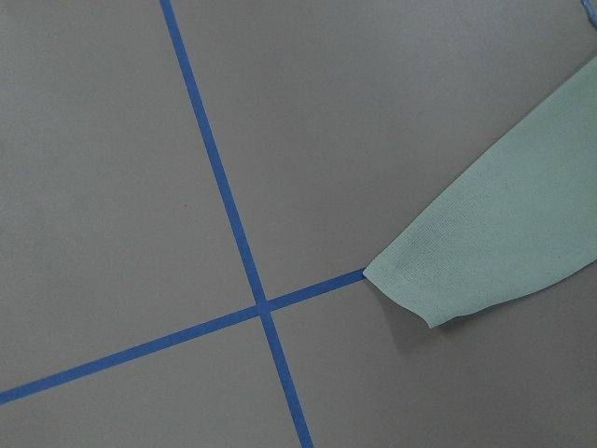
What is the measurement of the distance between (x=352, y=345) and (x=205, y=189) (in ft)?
0.643

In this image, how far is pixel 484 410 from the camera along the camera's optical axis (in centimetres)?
37.6

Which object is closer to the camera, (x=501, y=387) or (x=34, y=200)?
(x=501, y=387)

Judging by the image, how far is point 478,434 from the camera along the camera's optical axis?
0.373m

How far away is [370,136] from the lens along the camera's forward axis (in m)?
0.415

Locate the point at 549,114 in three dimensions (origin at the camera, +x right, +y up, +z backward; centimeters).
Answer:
(24.0, 10.7, -41.4)

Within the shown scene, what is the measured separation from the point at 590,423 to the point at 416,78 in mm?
347

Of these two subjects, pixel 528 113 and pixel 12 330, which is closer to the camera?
pixel 12 330

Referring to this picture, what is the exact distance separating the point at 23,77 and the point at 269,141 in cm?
25.3

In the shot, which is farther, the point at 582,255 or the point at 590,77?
the point at 590,77

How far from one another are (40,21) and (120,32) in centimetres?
8.4

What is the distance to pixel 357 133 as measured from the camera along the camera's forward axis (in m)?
0.416

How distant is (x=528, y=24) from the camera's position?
0.432 meters

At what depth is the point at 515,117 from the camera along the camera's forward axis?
0.417m

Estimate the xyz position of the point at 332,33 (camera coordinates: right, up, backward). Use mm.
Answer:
(33, 193, -432)

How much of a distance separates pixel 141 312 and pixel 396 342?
0.231 m

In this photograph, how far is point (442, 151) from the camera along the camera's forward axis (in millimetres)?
412

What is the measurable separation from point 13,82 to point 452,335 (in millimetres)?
485

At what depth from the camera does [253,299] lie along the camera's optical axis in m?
0.392

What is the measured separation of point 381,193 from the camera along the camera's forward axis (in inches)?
16.00

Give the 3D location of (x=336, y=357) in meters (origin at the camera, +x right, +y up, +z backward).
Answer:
(0.033, -0.115, -0.384)
